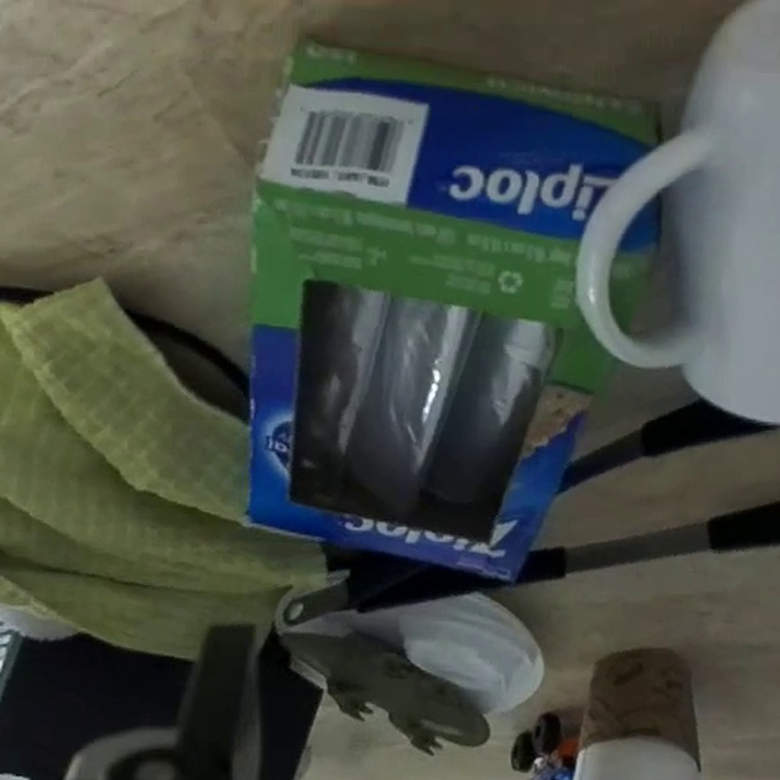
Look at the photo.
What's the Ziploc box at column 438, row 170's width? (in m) Looks like 0.120 metres.
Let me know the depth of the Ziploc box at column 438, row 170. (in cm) The Ziploc box at column 438, row 170 sits about 33.3 centimetres away.
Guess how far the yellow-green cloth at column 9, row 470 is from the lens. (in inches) Estimated at 20.4 inches.
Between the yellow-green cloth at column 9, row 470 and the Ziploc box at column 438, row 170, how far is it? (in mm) roughly 279 millimetres
